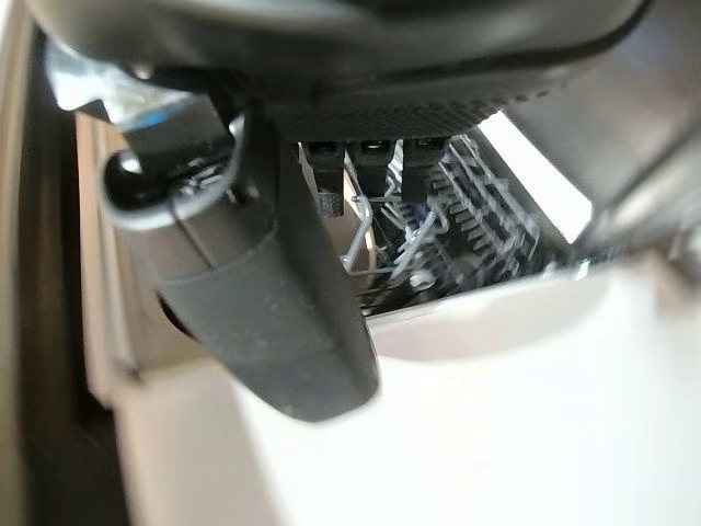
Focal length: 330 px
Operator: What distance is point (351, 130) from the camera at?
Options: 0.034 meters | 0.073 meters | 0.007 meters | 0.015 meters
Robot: 0.073 meters
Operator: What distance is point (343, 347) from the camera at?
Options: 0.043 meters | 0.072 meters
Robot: 0.072 meters
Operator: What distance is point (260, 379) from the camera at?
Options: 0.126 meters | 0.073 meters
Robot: 0.073 meters
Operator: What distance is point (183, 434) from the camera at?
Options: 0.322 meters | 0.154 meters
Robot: 0.154 meters
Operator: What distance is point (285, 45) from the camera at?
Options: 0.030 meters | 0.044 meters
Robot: 0.044 meters
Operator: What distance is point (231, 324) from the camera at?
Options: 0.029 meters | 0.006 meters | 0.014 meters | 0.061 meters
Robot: 0.061 meters
